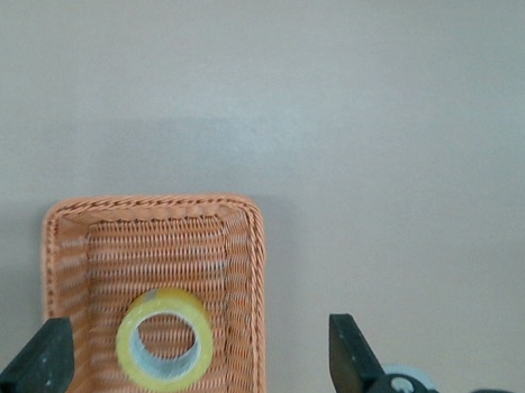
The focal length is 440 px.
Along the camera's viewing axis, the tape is 0.504 m out.
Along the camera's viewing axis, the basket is 0.528 m out.
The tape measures 0.108 m across.
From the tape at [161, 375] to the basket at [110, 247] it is 0.161 m.
